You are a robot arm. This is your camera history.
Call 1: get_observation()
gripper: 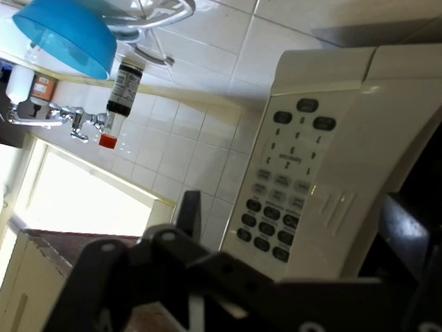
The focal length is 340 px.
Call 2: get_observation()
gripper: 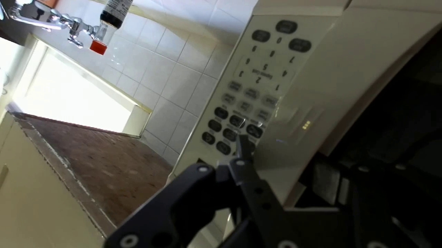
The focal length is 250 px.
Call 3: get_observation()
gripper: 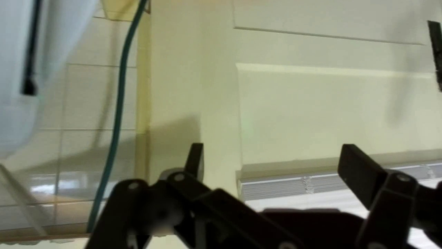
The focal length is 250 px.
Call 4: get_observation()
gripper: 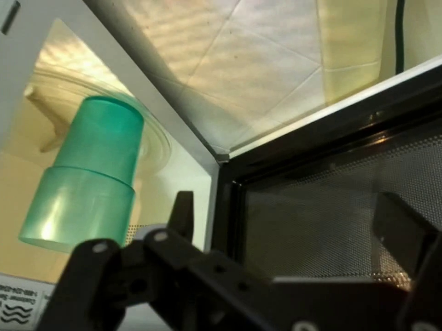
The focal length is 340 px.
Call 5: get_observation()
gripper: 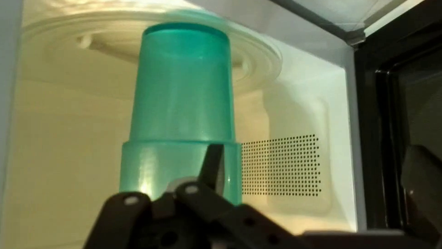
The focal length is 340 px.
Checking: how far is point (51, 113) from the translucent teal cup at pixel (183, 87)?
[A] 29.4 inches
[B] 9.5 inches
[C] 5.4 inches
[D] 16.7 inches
B
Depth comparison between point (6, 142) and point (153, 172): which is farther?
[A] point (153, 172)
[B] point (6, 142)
A
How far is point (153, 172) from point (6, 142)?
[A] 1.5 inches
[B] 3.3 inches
B
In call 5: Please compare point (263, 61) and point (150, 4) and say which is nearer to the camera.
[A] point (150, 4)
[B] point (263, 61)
A
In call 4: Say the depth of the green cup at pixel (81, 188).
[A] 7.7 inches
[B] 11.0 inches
B
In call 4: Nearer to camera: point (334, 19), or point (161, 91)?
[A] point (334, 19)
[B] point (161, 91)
A
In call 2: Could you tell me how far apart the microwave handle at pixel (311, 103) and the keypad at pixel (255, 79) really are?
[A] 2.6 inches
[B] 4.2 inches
A
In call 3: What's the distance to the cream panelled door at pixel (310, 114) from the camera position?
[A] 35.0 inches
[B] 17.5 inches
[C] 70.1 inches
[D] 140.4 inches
B
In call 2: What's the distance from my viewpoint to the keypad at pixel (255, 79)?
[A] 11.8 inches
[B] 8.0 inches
B
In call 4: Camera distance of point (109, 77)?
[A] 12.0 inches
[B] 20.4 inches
A
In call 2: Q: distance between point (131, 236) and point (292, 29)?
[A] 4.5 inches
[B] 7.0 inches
B
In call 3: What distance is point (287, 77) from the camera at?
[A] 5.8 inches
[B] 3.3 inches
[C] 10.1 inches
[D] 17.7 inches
D
